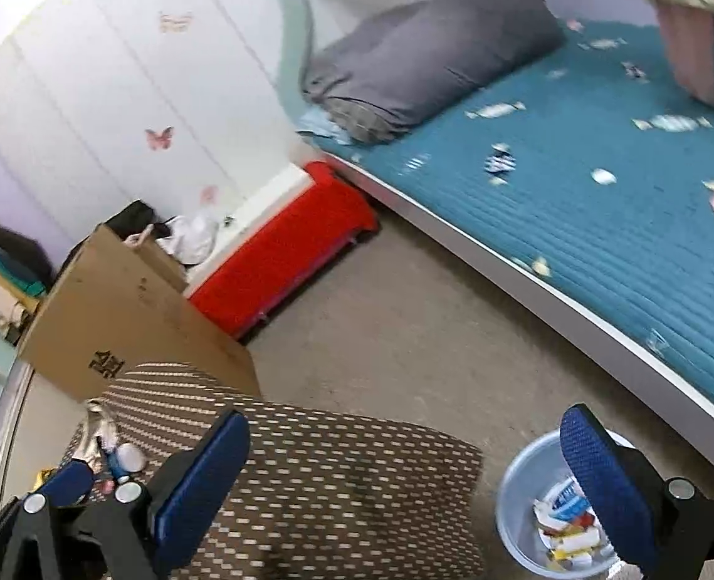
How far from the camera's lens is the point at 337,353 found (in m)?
1.322

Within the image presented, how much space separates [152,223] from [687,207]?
1.710 metres

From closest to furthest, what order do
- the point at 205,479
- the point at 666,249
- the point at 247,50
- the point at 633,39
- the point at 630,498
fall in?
1. the point at 630,498
2. the point at 205,479
3. the point at 666,249
4. the point at 633,39
5. the point at 247,50

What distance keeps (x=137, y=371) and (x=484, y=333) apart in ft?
2.896

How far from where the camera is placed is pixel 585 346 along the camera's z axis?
1.806 feet

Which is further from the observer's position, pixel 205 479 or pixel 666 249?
pixel 666 249

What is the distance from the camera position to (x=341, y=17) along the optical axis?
55.98 inches

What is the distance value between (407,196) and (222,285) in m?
0.863

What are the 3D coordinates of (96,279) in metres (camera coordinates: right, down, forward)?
(-0.756, -0.037, 0.932)

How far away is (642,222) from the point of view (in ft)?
1.565

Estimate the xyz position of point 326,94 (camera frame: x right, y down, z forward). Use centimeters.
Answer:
(-12.5, -69.1, 124.5)

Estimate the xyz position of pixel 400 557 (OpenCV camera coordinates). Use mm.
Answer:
(28, 214, 255)

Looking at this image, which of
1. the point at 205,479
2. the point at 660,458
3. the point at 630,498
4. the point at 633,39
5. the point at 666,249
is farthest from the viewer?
the point at 633,39

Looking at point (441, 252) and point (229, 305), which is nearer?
point (441, 252)

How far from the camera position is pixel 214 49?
1.321m

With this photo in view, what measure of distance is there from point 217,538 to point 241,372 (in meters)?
1.234

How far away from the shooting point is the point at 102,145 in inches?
51.98

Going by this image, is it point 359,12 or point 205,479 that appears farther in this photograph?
point 359,12

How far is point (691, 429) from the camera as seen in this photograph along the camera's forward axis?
1.147 feet

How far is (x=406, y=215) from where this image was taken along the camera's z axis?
1081 mm

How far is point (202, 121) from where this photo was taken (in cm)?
146.4

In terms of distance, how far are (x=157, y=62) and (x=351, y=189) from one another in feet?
3.387

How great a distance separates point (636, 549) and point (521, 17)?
1430mm
